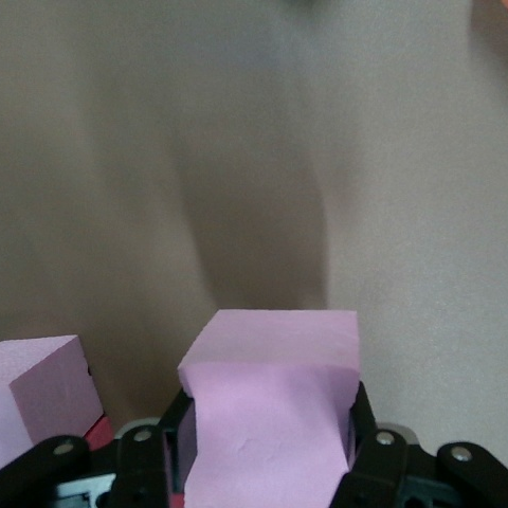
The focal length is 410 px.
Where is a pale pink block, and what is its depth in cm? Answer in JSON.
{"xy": [270, 376], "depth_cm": 13.6}
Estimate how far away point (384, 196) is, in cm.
22.4
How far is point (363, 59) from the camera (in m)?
0.207
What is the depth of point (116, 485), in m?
0.087
